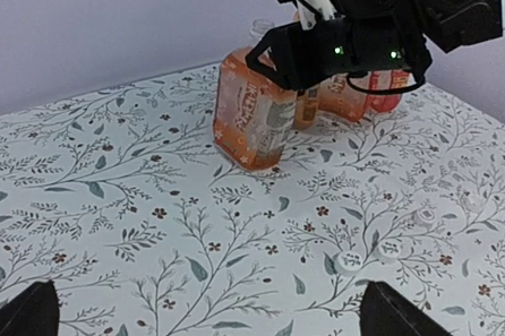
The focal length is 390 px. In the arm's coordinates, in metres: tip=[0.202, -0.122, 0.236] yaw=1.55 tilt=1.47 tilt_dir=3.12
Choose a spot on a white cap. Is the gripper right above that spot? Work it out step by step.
White cap: pixel (349, 263)
Where the gripper would land: below the image
Gap right in the image ≈ 0.162 m
Gap up in the image ≈ 0.180 m
Image right, in the arm's axes = (cos(yaw), sin(yaw)) = (cos(1.55), sin(1.55)) = (0.021, 1.000)
Image up, in the arm's axes = (-sin(yaw), cos(yaw)) = (-1.000, 0.021)
Move = gap right * image right + gap up * image up = 0.162 * (0.021, 1.000) + 0.180 * (-1.000, 0.021) = (-0.177, 0.166) m
Target = tip + move = (0.202, -0.122) + (-0.177, 0.166) = (0.025, 0.044) m
Length of the move = sqrt((-0.177)^2 + 0.166^2) = 0.243 m
Lined up (within 0.02 m)? 0.243 >= 0.02, so no
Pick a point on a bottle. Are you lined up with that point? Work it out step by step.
Bottle: pixel (255, 110)
Where the gripper would land: below the image
Gap right in the image ≈ 0.066 m
Gap up in the image ≈ 0.356 m
Image right, in the arm's axes = (cos(yaw), sin(yaw)) = (cos(1.55), sin(1.55)) = (0.021, 1.000)
Image up, in the arm's axes = (-sin(yaw), cos(yaw)) = (-1.000, 0.021)
Move = gap right * image right + gap up * image up = 0.066 * (0.021, 1.000) + 0.356 * (-1.000, 0.021) = (-0.355, 0.073) m
Target = tip + move = (0.202, -0.122) + (-0.355, 0.073) = (-0.153, -0.049) m
Length of the move = sqrt((-0.355)^2 + 0.073^2) = 0.362 m
Lined up (within 0.02 m)? 0.362 >= 0.02, so no
